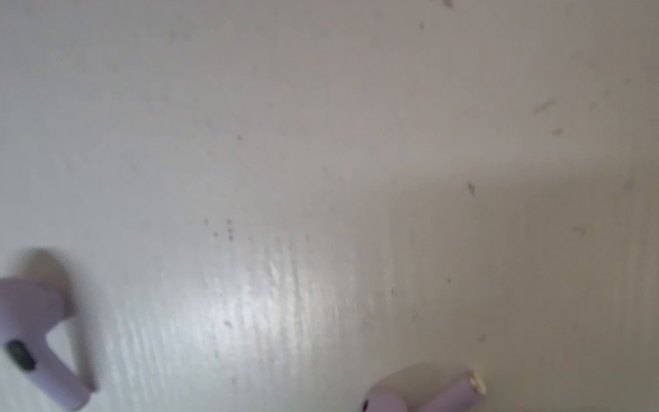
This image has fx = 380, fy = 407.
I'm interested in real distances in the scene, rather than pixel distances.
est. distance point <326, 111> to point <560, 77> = 4.7 cm
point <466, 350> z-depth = 8.2 cm
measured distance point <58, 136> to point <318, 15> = 5.9 cm
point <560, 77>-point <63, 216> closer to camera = Point <560, 77>
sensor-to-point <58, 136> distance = 9.3 cm
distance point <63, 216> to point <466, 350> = 9.4 cm
